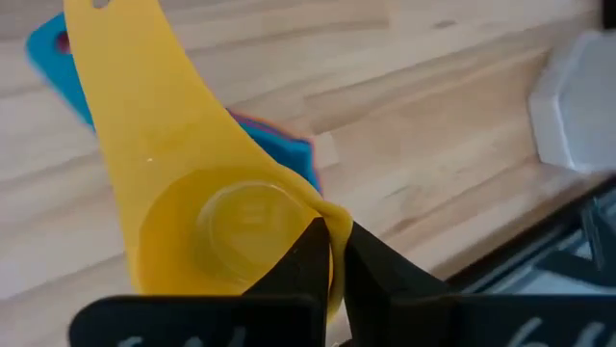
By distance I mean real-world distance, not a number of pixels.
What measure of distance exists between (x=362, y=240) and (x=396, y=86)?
17.4 cm

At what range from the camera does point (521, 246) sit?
283 millimetres

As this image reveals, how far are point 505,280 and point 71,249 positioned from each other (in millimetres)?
323

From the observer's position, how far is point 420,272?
0.065 meters

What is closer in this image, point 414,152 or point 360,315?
point 360,315

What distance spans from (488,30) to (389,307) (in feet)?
0.921

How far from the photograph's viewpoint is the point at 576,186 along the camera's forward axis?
0.326 meters

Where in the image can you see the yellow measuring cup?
[193,203]

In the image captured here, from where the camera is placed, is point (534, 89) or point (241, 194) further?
point (534, 89)

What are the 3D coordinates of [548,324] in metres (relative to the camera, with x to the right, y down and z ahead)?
(0.028, 0.017, 0.035)

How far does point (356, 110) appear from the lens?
0.218m

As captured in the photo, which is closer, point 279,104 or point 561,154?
point 279,104

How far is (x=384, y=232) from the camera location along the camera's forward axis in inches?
9.41

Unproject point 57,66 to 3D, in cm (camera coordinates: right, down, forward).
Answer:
(-9.1, -4.0, 11.3)

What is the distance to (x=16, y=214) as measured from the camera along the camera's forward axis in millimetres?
153

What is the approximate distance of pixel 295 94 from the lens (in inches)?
7.87

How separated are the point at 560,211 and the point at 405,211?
0.193 metres

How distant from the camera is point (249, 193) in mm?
136
